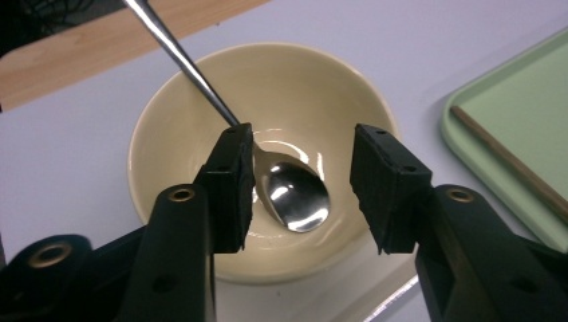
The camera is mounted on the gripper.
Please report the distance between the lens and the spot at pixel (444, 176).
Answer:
19.6 cm.
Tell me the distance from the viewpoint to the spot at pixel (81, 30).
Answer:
29.6 cm.
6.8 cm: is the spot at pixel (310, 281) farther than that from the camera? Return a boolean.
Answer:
True
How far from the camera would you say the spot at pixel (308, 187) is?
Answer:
16.5 cm.
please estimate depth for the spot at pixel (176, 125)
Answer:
15.7 cm.
